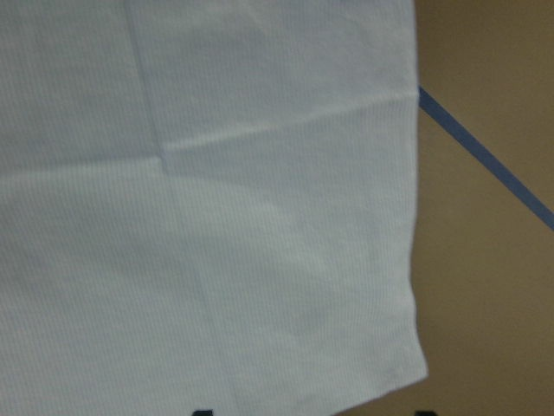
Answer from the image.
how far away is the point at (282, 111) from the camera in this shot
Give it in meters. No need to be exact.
Its depth is about 0.24 meters.
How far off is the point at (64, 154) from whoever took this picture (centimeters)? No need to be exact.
About 22 centimeters.
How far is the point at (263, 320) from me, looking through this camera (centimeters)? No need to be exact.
26 centimeters, roughly.
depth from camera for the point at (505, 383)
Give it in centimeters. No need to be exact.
The depth is 32 centimeters.
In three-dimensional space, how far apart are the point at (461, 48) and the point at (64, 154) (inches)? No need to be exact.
roughly 10 inches
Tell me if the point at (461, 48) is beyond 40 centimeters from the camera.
No
